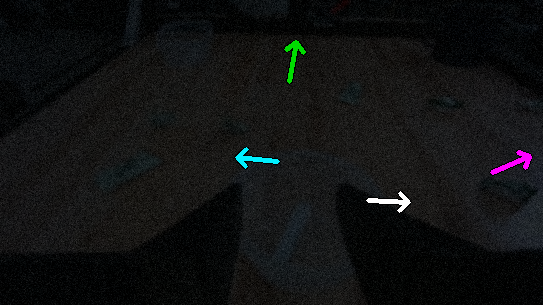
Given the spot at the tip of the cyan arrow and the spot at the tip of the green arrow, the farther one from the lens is the spot at the tip of the green arrow.
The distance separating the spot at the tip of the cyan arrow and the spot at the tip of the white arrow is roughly 17.6 centimetres.
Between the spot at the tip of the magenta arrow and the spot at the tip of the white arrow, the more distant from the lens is the spot at the tip of the magenta arrow.
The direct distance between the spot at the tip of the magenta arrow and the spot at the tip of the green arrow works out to 45.8 centimetres.
